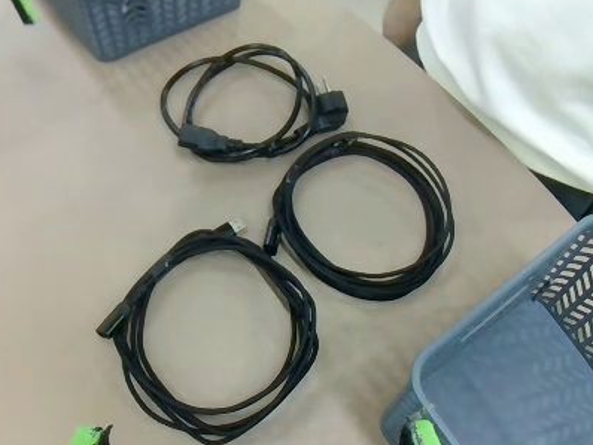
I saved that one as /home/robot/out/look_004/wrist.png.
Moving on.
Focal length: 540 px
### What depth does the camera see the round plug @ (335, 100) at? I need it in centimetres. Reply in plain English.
Its depth is about 53.8cm.

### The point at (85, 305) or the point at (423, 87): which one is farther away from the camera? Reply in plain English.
That would be the point at (423, 87).

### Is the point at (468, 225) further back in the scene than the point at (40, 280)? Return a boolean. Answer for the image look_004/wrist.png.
True

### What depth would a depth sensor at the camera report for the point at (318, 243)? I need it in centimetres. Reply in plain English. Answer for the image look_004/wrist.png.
About 48.5cm from the camera.

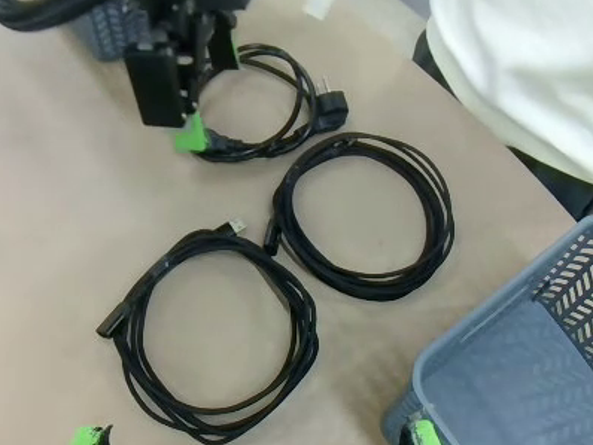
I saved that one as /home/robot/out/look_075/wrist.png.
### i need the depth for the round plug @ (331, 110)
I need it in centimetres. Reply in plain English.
Around 53.6cm.

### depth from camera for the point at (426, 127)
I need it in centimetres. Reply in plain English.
The depth is 57.4cm.

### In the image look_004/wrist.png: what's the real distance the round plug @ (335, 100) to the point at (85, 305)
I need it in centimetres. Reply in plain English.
Around 31.1cm.

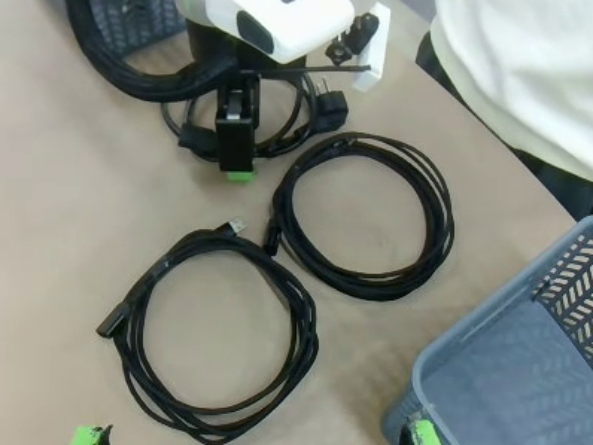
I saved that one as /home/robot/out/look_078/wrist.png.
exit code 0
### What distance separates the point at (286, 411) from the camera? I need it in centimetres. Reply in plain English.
I'd estimate 40.4cm.

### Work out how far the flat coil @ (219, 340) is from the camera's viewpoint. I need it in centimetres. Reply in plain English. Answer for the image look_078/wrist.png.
The flat coil @ (219, 340) sits about 42.9cm away.

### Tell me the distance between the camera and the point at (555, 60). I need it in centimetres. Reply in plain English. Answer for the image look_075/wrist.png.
About 48.4cm from the camera.

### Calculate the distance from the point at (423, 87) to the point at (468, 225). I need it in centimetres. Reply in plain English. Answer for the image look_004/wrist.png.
~18.8cm

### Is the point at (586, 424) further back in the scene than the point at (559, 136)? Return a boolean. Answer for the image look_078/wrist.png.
False

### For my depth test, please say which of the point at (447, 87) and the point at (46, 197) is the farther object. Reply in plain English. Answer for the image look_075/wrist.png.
The point at (447, 87), it's more distant.

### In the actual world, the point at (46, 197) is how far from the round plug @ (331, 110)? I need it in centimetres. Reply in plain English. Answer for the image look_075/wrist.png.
They're about 29.3cm apart.

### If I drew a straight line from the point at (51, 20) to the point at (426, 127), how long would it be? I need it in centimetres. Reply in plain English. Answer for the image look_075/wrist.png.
Just about 41.6cm.

